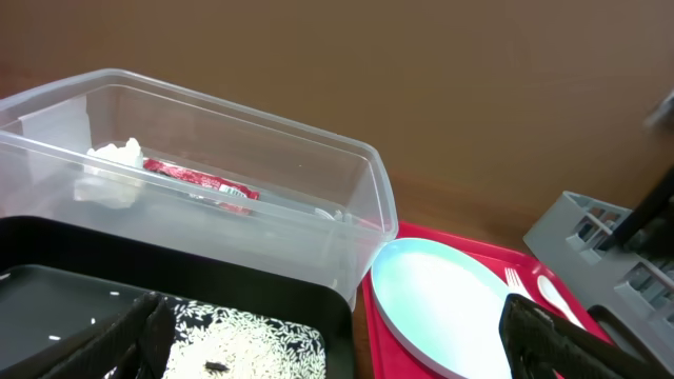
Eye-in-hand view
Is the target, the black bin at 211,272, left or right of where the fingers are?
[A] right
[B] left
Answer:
B
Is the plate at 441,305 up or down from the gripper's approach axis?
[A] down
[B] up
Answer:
A
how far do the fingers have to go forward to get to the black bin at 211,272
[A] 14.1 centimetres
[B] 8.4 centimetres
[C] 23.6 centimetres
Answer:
A
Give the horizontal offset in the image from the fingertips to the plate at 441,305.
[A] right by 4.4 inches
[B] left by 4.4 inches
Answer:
A
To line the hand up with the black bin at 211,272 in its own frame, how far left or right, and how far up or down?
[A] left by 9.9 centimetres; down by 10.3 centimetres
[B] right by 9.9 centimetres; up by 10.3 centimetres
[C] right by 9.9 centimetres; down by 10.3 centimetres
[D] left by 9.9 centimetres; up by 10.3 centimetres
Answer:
A
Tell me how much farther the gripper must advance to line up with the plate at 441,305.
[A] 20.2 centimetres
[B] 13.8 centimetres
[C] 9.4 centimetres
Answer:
A
